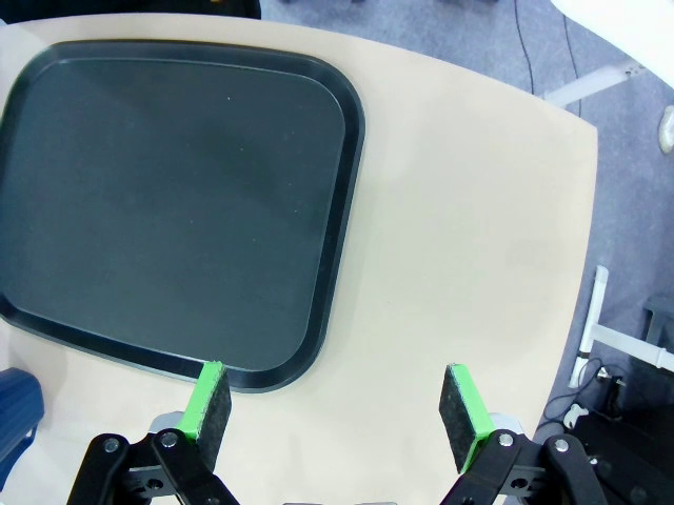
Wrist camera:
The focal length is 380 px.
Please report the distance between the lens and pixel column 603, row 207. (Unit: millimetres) ~1287 millimetres
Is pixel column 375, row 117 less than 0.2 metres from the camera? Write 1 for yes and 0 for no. 0
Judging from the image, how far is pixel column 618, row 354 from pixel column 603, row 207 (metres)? ~0.662 metres
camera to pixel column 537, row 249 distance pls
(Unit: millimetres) ~319 millimetres
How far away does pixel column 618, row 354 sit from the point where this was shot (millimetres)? ~1343 millimetres
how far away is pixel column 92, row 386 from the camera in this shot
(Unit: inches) ~11.3 inches
